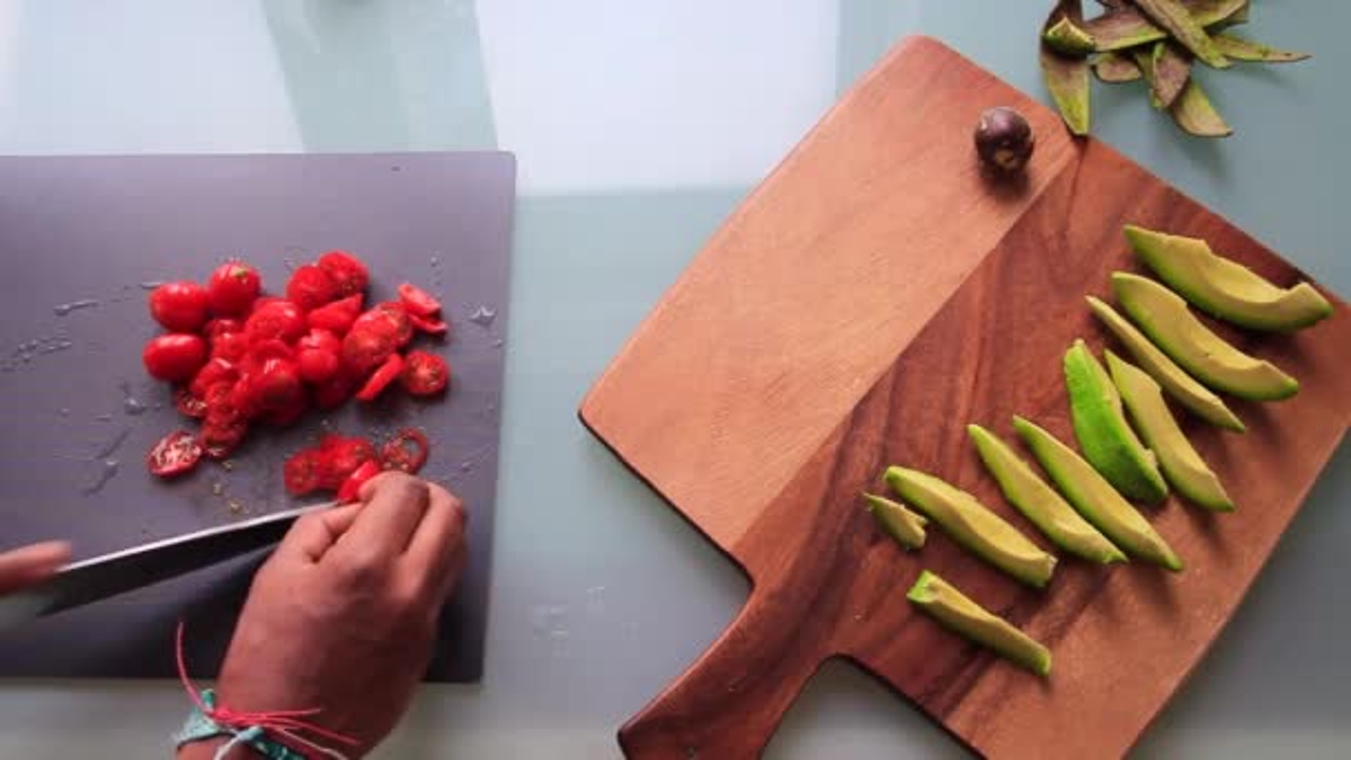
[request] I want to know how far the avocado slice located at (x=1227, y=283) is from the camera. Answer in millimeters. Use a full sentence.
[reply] In camera coordinates, the avocado slice located at (x=1227, y=283) has a depth of 758 millimeters.
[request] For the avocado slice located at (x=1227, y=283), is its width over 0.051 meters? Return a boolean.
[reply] False
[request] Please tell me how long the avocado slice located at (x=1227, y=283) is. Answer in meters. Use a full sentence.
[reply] Taking its longest dimension, the avocado slice located at (x=1227, y=283) measures about 0.102 meters.
